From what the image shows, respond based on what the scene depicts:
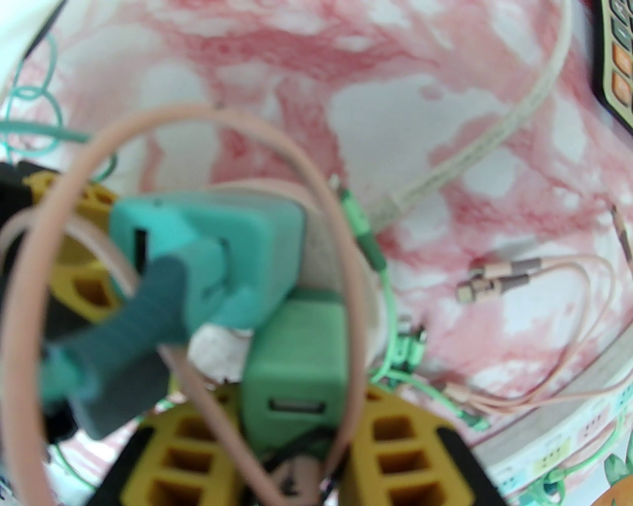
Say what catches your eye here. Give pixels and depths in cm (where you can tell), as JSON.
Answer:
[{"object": "little square green plug", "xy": [297, 346], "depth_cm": 6.9}, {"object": "loose pink cable", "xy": [335, 214]}]

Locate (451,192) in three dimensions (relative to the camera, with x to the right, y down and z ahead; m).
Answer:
(0.066, -0.020, 0.128)

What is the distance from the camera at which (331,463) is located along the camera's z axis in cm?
6.1

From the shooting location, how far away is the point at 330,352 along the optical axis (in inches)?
2.67

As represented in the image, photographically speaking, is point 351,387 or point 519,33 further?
point 519,33

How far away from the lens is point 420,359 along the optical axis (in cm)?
15.2

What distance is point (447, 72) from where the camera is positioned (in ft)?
0.373

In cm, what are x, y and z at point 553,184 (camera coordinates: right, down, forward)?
(12.4, -2.7, 11.9)

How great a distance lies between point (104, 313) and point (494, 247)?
15.2 cm

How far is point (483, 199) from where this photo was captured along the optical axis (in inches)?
5.00

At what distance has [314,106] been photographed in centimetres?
12.5

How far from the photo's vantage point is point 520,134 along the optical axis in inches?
4.57

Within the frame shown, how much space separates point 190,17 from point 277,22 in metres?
0.042

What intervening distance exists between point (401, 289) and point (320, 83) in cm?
9.5

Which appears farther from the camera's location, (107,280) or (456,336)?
(456,336)

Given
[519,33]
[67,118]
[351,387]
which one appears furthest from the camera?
[67,118]

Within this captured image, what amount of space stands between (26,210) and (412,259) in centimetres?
15.4

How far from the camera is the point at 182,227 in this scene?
6.5cm
